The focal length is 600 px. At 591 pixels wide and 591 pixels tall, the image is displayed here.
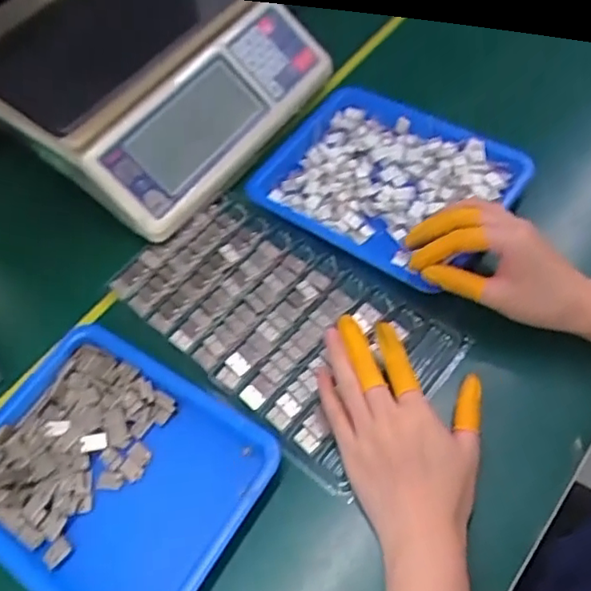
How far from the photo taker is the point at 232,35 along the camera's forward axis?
1.849ft

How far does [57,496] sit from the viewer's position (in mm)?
447

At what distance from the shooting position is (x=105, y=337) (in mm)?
499

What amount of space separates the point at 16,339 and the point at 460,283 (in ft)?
1.624

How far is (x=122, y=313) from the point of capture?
0.528 metres

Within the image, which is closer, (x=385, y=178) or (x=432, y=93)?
(x=385, y=178)

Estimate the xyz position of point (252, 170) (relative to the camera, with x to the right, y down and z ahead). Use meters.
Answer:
(-0.042, -0.123, 0.588)

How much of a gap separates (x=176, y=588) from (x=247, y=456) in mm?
100

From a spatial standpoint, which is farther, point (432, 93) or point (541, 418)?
point (432, 93)

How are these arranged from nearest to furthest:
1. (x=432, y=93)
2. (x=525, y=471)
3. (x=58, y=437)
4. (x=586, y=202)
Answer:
(x=525, y=471)
(x=58, y=437)
(x=432, y=93)
(x=586, y=202)

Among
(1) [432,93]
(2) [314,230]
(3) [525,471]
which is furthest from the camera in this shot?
(1) [432,93]

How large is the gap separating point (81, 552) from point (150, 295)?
8.42 inches

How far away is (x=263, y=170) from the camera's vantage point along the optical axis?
57.0 cm

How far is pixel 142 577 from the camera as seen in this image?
41.4 cm

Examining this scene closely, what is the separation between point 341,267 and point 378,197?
8.3cm

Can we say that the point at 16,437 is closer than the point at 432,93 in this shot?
Yes

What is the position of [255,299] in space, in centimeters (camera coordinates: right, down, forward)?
(-3.4, 0.4, 51.8)

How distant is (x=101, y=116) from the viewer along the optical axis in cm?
50.1

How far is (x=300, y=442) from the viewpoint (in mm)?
449

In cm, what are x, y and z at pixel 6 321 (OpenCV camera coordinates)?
(-33.5, 3.0, 69.6)

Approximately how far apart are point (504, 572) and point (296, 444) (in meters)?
0.164

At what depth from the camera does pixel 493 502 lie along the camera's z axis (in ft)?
1.386

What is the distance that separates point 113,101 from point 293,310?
231mm
